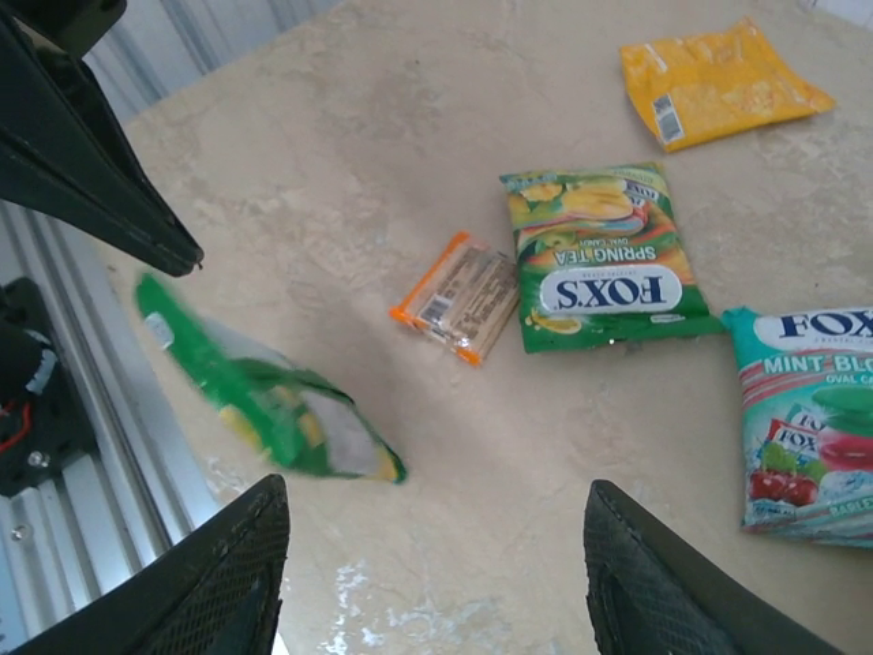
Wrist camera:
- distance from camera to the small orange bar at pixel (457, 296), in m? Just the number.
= 0.404
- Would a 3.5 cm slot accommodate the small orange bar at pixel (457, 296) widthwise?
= No
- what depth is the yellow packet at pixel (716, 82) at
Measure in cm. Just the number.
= 47.5
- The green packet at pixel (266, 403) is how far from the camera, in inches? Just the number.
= 9.0
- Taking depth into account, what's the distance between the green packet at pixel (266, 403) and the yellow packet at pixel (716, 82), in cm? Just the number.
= 47.7
